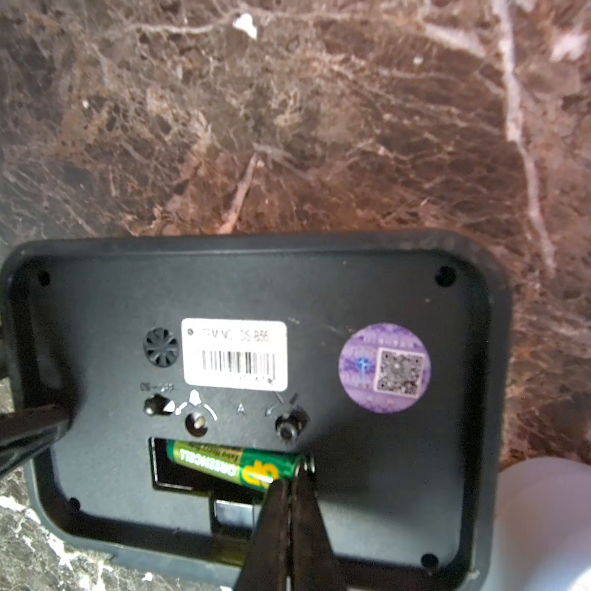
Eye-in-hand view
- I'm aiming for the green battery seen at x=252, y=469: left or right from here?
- Left.
